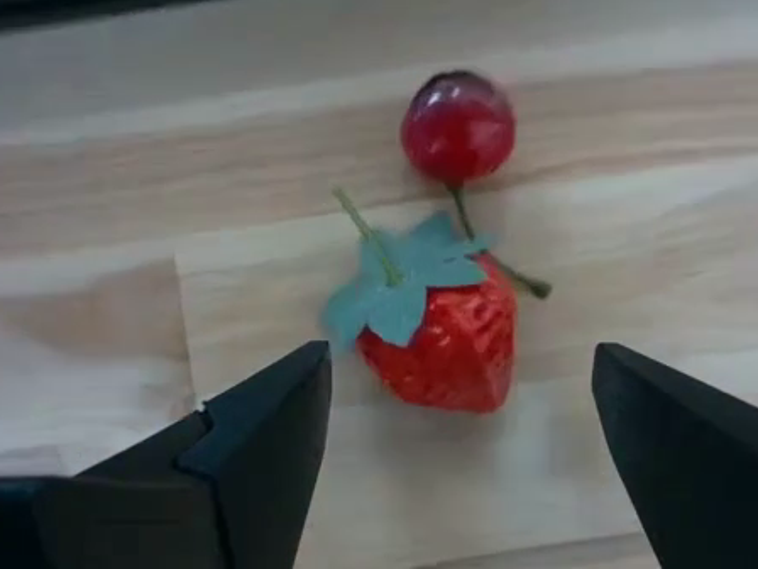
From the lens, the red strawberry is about 9.8 cm away.
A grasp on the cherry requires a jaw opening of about 2.3 cm.
